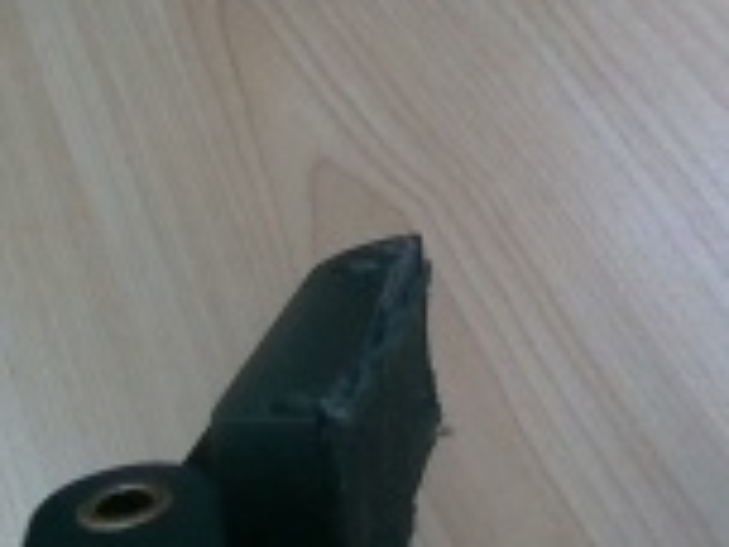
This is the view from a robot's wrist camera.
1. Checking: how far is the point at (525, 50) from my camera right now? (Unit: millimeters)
Approx. 217 mm.
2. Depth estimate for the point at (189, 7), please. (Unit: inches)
Approx. 10.1 in.
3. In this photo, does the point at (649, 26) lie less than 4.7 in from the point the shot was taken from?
No.
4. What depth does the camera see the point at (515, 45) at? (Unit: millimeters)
Approx. 219 mm.
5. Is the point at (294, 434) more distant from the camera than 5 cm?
Yes.
